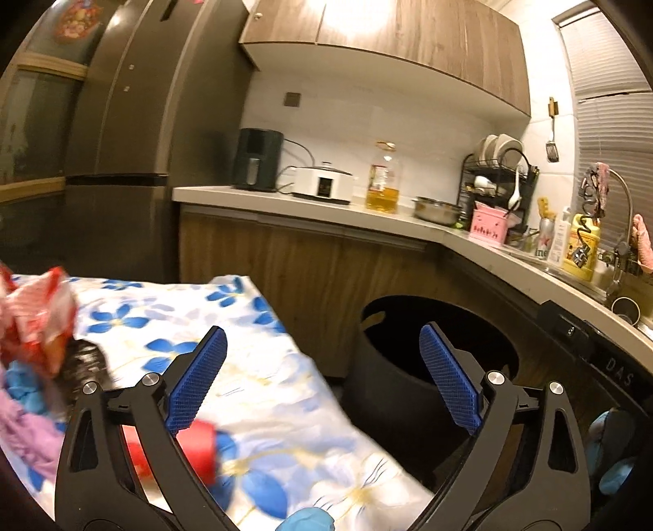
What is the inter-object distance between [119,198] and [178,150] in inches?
11.23

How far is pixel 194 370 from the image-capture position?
0.245 feet

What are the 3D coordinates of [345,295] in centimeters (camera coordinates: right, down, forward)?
(7.5, 12.5, 88.0)

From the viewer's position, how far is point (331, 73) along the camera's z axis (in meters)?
1.09

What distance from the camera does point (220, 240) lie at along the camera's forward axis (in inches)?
32.94

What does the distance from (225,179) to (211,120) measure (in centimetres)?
36.1

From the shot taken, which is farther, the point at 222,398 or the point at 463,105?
the point at 463,105

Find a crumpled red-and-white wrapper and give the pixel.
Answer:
[37, 314]

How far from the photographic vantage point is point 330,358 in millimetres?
975

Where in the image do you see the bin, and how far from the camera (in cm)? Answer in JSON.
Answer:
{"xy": [391, 388], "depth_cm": 20.4}

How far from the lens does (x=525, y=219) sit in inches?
36.33

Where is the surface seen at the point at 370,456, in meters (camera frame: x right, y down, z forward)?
(0.043, 0.181, 0.173)

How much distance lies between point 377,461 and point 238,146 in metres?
1.22

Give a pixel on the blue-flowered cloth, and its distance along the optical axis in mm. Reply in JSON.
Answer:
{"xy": [260, 367], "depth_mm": 277}

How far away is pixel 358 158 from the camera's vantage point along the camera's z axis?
1260 mm

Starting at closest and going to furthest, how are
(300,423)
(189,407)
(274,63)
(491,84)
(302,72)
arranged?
(189,407), (300,423), (491,84), (274,63), (302,72)

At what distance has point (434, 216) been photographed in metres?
1.10

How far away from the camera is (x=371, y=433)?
22.3 centimetres

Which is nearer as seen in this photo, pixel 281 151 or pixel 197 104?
pixel 197 104

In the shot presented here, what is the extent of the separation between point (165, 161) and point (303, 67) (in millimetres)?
907
